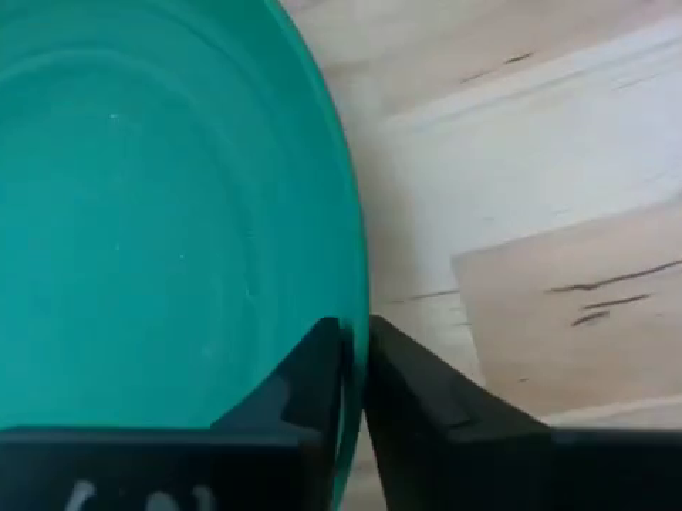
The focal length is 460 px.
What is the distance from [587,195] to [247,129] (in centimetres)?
10.8

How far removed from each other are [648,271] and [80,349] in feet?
0.62

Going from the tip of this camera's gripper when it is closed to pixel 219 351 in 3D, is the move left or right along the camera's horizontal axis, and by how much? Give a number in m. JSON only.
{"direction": "left", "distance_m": 0.043}

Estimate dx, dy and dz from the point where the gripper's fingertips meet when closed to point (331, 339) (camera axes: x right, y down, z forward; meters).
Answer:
(-0.003, -0.002, -0.019)

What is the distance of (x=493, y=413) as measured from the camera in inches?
2.51

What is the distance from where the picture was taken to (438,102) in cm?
16.1

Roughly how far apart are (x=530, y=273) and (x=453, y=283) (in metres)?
0.02

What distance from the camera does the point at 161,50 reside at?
0.512ft

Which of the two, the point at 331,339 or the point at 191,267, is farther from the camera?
the point at 191,267

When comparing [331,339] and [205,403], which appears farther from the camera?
[205,403]

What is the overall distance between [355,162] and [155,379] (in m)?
0.10

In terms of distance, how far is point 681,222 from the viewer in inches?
5.44

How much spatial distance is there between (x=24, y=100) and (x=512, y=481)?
0.667 ft

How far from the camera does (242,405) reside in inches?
2.53

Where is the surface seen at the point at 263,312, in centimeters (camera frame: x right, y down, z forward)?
(-2.6, 1.9, 15.0)

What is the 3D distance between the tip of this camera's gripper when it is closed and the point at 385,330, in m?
0.02

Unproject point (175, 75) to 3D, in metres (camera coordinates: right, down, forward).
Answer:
(-0.058, -0.063, 0.156)

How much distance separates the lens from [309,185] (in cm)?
14.2

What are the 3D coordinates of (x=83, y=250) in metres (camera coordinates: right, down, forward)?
(-0.097, -0.002, 0.164)

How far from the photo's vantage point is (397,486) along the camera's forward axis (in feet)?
0.27

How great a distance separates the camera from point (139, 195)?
161mm

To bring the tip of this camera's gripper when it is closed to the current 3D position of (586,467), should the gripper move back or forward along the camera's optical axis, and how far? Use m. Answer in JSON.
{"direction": "back", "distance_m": 0.074}

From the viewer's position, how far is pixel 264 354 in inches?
5.88

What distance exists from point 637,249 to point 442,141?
0.217ft

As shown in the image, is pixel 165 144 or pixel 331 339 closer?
pixel 331 339
